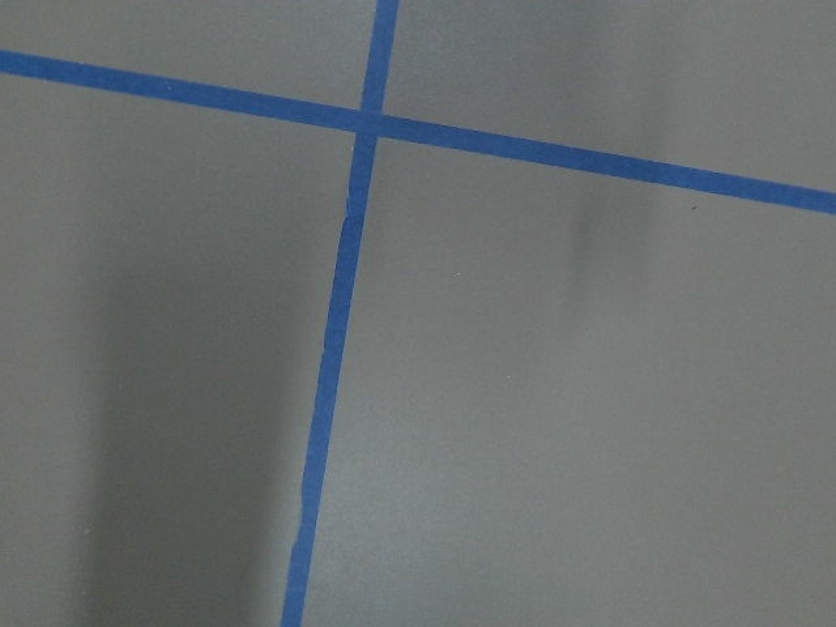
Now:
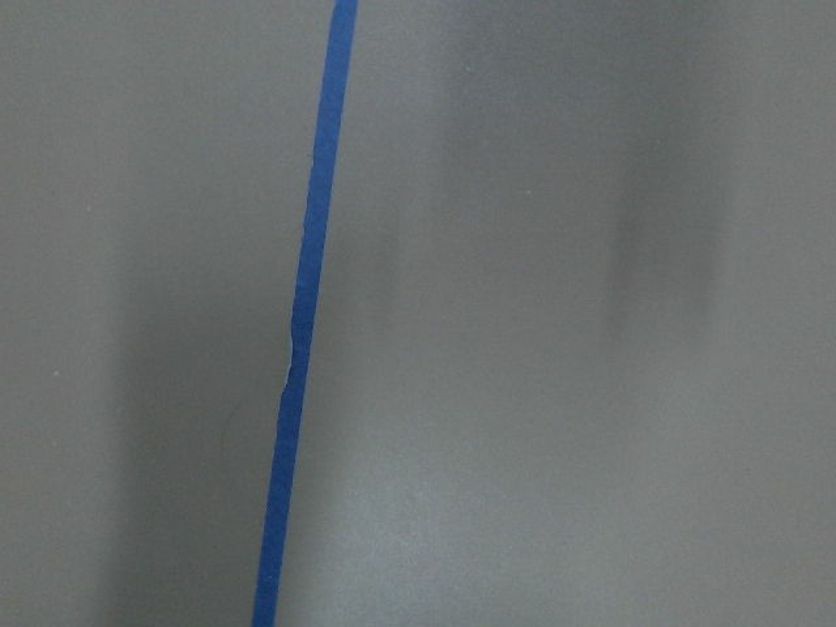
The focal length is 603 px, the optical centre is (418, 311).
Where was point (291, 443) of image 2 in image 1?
[299, 588]
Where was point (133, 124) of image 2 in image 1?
[161, 311]
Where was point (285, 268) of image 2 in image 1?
[296, 437]
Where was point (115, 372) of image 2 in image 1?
[140, 528]
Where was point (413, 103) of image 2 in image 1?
[411, 298]
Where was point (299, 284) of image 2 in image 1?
[309, 450]
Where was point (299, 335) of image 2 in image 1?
[308, 494]
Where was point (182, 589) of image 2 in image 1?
out of view
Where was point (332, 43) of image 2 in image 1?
[341, 245]
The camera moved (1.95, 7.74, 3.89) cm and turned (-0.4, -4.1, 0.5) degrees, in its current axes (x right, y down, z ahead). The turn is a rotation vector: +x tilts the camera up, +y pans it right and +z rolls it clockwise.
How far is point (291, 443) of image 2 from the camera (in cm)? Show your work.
Same point in image 1: (299, 588)
Lens distortion: small
Corrected for the turn = (299, 588) rotated by (0.4, 4.1, -0.5) degrees = (346, 581)
Parallax in y = 581 - 443 = 138 px
Pixels from centre = 581 - 311 = 270 px
Depth = (focal length * move down - pixels from centre * move ahead) / parallax = (603 * 7.74 - 270 * 3.89) / 138 = (4667.22 - 1050.3) / 138 = 3616.92 / 138 = 26.2 cm
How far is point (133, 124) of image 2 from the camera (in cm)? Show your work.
Same point in image 1: (161, 311)
Lens distortion: small
Corrected for the turn = (161, 311) rotated by (0.4, 4.1, -0.5) degrees = (211, 309)
Parallax in y = 309 - 124 = 185 px
Pixels from centre = 309 - 311 = -2 px
Depth = (focal length * move down - pixels from centre * move ahead) / parallax = (603 * 7.74 - (-2) * 3.89) / 185 = (4667.22 - (-7.78)) / 185 = 4675 / 185 = 25.3 cm
